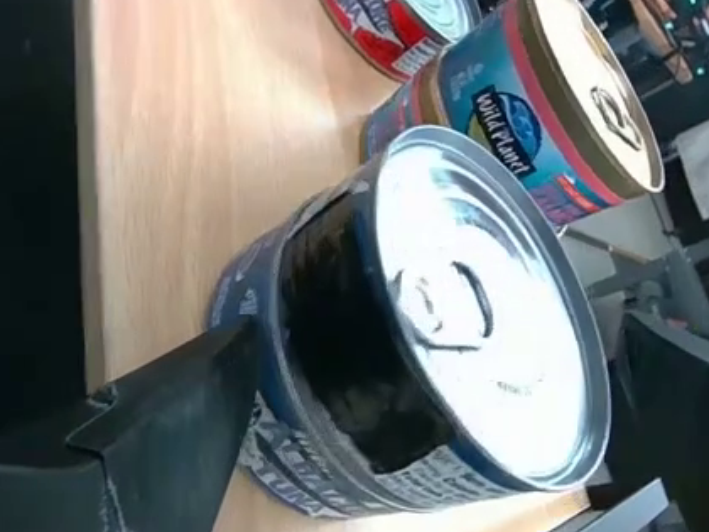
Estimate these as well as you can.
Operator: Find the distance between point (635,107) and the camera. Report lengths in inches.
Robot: ~8.3 inches
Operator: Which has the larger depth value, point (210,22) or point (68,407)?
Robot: Point (210,22)
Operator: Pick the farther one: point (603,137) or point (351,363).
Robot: Point (603,137)
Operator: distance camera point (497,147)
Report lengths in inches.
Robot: ~6.7 inches
